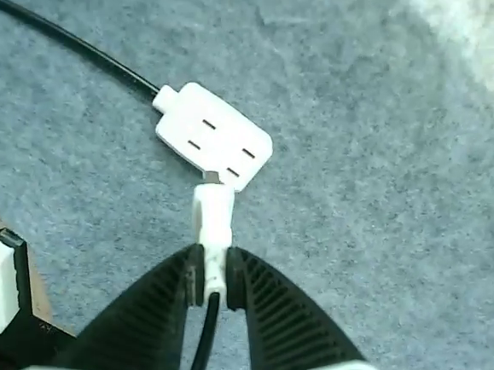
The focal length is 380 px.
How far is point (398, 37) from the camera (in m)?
0.17
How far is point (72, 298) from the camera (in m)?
0.23
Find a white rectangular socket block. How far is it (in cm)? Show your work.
Pixel: (201, 127)
Opposite edges: (157, 94), (258, 170)
Span in pixels = sqrt((258 - 157)**2 + (170 - 94)**2) = 126 px
Physical span ~ 5.6 cm
Depth = focal length * physical span / span in pixels = 380 * 5.6 / 126 = 16.9 cm
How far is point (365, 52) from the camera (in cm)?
17.1
